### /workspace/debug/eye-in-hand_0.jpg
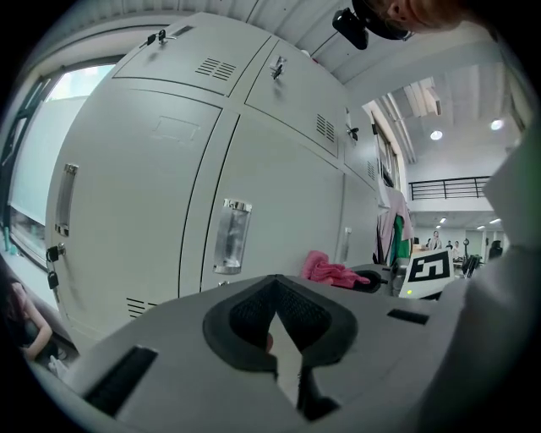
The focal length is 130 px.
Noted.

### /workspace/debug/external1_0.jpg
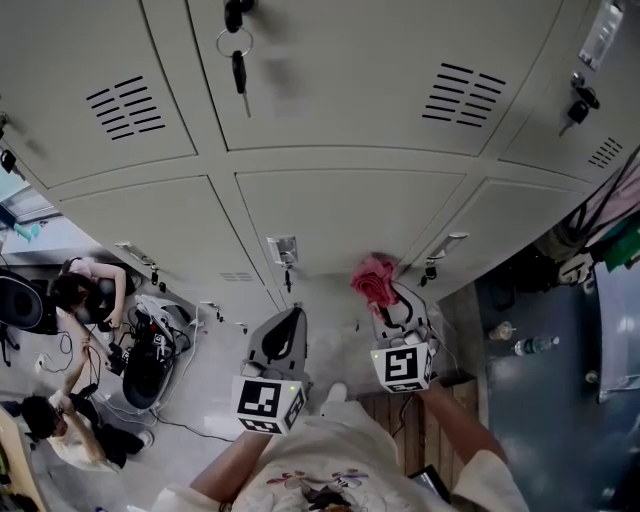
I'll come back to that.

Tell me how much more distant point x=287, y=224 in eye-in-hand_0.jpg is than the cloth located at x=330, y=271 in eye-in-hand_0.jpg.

roughly 47 millimetres

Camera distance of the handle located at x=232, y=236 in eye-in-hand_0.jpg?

roughly 180 millimetres

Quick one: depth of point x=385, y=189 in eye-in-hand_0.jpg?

roughly 939 millimetres

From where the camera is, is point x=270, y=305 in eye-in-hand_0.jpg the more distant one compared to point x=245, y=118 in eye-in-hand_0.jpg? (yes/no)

no

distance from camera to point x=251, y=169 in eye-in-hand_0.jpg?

roughly 192 millimetres

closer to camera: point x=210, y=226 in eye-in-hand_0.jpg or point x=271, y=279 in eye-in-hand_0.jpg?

point x=271, y=279 in eye-in-hand_0.jpg

